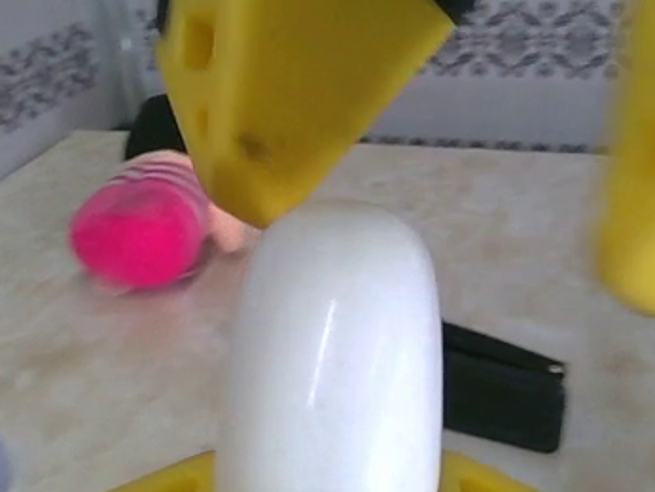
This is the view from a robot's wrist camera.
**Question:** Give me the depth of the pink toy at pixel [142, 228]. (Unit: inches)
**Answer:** About 18.0 inches.

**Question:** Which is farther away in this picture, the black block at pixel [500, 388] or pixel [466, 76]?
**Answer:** Pixel [466, 76].

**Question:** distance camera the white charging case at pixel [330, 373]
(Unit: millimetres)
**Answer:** About 64 millimetres.

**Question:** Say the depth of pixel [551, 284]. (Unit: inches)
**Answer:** About 18.1 inches.

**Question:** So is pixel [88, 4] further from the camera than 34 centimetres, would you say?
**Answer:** Yep.

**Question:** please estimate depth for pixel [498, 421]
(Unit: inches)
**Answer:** About 13.6 inches.

